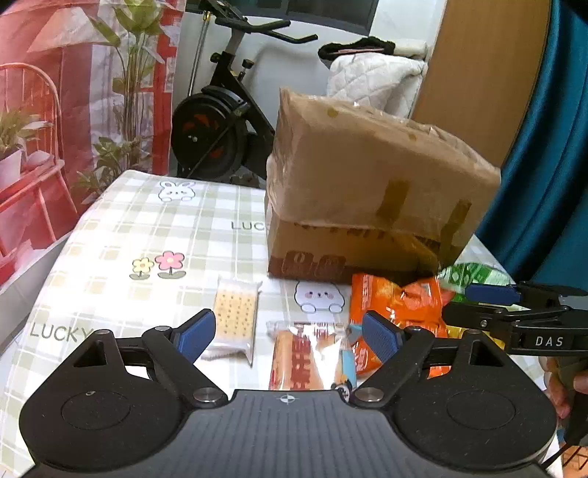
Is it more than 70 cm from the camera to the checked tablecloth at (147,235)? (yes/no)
no
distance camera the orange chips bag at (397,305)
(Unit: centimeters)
29.9 cm
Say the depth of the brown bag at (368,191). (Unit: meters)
0.255 m
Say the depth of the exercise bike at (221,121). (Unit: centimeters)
103.5 cm
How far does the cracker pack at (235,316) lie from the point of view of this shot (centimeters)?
27.6 cm
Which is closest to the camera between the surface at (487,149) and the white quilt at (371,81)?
the surface at (487,149)
